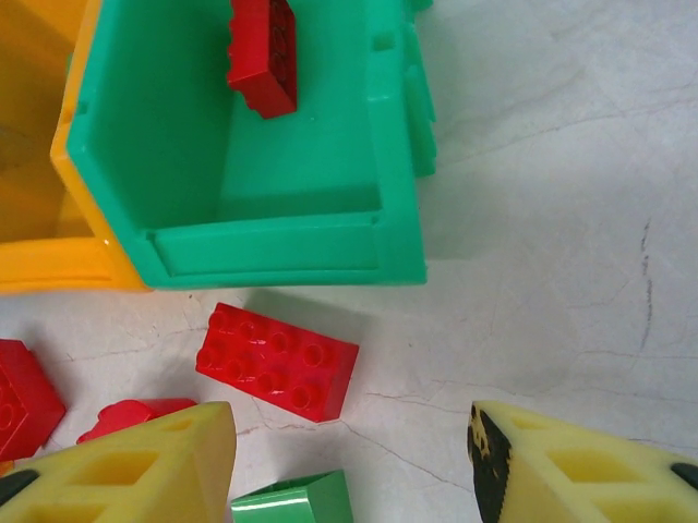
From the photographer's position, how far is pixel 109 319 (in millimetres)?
240

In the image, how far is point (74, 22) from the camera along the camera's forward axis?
0.792 ft

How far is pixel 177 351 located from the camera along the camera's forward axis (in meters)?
0.216

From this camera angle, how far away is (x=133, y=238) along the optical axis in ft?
0.555

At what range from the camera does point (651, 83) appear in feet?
0.527

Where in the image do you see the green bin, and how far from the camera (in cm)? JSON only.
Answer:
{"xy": [398, 142], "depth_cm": 12.1}

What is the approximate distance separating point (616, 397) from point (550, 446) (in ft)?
0.304

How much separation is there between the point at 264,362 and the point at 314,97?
5.20 inches

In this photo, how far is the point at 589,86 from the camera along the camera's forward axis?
0.556ft

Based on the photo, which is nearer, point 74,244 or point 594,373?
point 594,373

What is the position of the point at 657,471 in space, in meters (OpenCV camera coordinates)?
(0.045, 0.030, 0.061)

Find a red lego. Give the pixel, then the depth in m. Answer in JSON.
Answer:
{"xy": [265, 55], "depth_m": 0.195}

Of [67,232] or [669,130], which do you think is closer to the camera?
[669,130]

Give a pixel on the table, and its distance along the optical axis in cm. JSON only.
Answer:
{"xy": [545, 218], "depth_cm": 16.3}

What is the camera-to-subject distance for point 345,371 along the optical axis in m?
0.171

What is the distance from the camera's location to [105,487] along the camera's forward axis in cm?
5.9

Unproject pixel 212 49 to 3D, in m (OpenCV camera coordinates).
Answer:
(-0.065, -0.106, 0.210)

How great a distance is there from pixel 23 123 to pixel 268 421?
0.221 metres

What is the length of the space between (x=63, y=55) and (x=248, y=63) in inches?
5.43

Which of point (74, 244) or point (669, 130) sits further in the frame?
point (74, 244)
